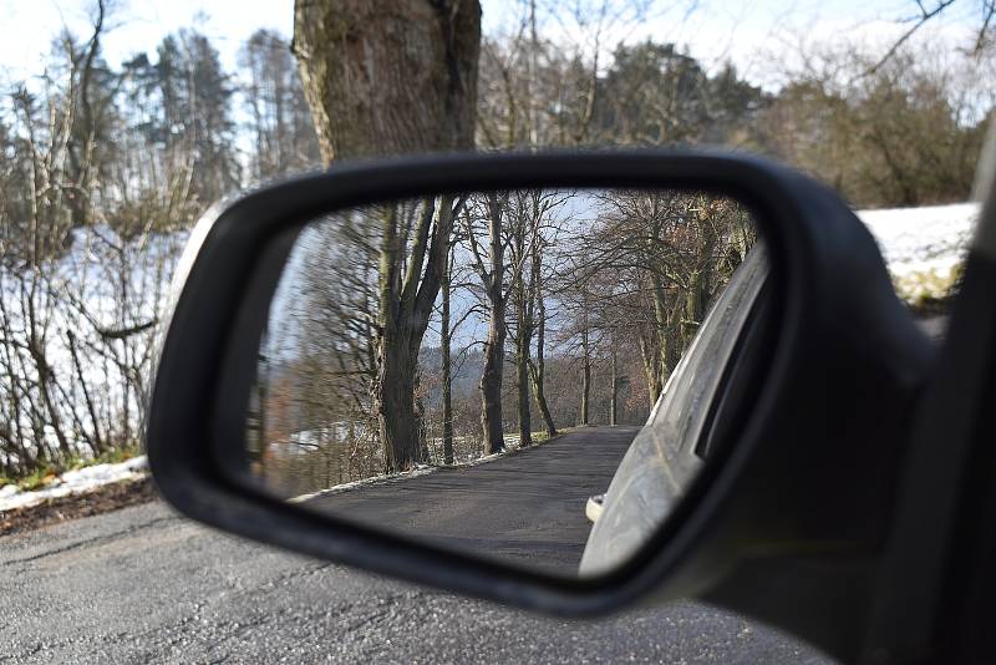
Can the hand, opened 7 cm, get around the mirror glass? Return a boolean.
Answer:
false
Depth reading at the mirror glass?
Answer:
46.5 cm
